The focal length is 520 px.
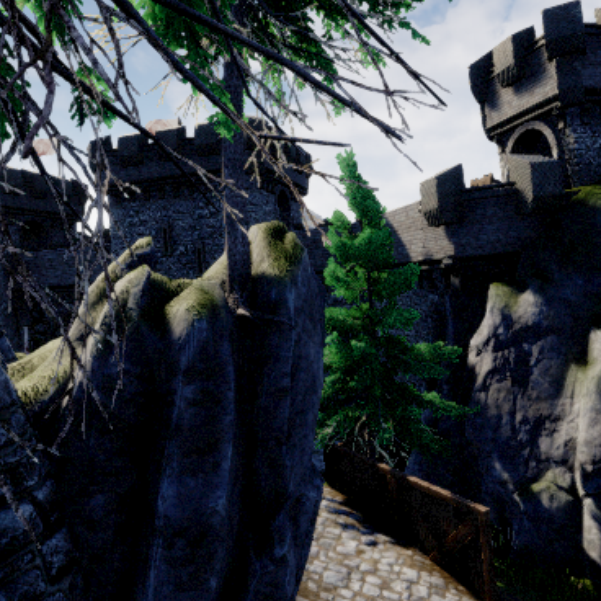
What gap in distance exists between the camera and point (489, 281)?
1933cm

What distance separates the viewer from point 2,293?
3738 centimetres

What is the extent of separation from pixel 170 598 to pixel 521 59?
871 inches

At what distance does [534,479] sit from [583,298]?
5.68 metres

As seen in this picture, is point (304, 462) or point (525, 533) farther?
point (525, 533)

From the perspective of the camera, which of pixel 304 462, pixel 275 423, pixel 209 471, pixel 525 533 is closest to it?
pixel 209 471

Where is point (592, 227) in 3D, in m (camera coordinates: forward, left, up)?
(16.83, -9.91, 2.51)

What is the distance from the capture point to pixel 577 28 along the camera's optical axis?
17.3 metres

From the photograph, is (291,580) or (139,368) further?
(291,580)

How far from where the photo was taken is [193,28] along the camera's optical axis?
3391mm

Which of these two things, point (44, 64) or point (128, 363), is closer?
point (44, 64)

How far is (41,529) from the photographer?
15.2ft

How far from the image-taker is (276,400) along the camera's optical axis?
18.7 ft

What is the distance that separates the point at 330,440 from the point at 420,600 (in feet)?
18.4

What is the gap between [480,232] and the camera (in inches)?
747

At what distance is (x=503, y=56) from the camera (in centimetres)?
2045

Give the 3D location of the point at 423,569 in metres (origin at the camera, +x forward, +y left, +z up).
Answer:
(12.17, -2.78, -5.85)

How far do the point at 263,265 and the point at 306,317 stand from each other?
2.82 ft

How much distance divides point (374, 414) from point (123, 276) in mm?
9850

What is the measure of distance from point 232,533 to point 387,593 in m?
7.44

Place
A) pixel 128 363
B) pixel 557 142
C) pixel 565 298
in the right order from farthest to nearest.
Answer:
pixel 557 142 > pixel 565 298 > pixel 128 363

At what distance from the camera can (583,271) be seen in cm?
1639

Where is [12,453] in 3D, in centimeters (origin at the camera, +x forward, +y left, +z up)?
(458, 229, -118)
